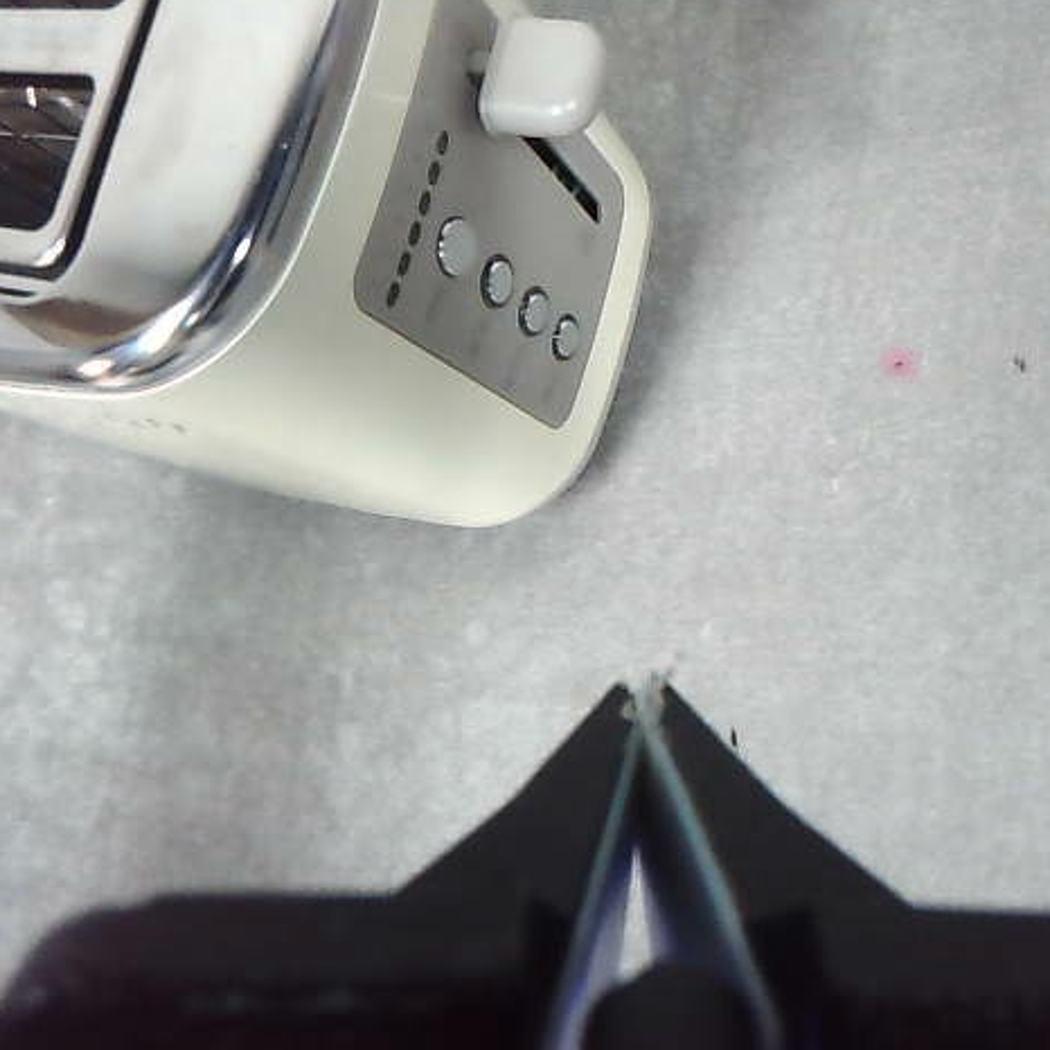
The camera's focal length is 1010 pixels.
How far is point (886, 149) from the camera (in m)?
0.352
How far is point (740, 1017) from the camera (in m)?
0.076
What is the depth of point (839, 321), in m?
0.345
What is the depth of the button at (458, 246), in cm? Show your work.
True size ≈ 1.4 cm
Edges: (458, 217), (458, 276)
Apparent size = 276 − 217 = 59 px
Depth = focal length × true size ÷ apparent size = 1010 × 1.4 ÷ 59 = 24.0 cm
